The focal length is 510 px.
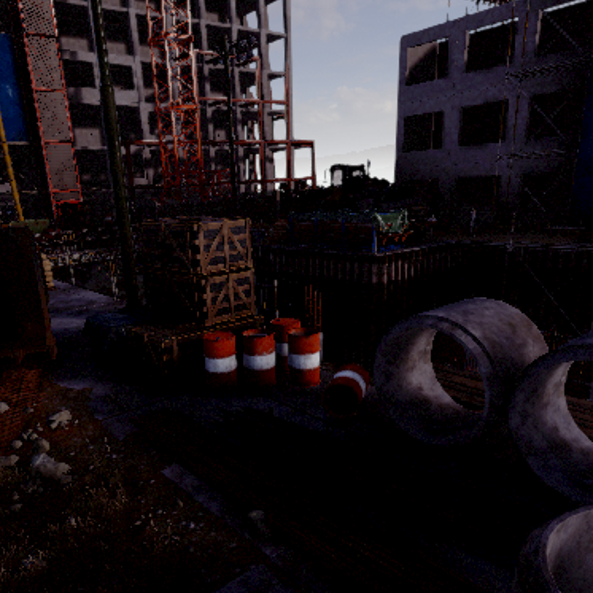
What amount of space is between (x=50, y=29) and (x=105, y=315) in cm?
4294

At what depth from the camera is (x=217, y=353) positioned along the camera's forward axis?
8.29 m

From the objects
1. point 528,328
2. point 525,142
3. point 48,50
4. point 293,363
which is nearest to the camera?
point 528,328

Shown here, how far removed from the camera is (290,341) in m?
8.50

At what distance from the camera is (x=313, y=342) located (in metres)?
8.43

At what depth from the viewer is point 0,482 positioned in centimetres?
537

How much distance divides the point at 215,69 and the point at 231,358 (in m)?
56.6

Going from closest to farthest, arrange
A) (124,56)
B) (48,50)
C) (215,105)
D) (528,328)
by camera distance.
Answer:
(528,328) → (48,50) → (124,56) → (215,105)

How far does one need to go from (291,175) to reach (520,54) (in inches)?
1495

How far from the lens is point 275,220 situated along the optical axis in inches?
1883

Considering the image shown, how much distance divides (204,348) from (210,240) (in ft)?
6.37

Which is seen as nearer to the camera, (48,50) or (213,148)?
(48,50)

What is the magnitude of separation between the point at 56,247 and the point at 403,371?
1547 inches

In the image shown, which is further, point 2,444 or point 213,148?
point 213,148

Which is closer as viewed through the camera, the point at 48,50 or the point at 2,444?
the point at 2,444

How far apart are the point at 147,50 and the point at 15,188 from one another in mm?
23250

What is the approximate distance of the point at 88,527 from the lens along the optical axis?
4623mm

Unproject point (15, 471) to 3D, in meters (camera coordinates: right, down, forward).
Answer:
(-3.35, 2.07, 5.44)

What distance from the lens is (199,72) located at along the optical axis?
59.2 meters

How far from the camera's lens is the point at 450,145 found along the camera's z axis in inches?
1375

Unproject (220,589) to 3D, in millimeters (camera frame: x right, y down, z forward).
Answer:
(-660, 2513, 4007)

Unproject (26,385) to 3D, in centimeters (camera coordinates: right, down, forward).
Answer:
(-476, 157, 827)

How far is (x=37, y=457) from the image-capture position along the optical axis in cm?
582
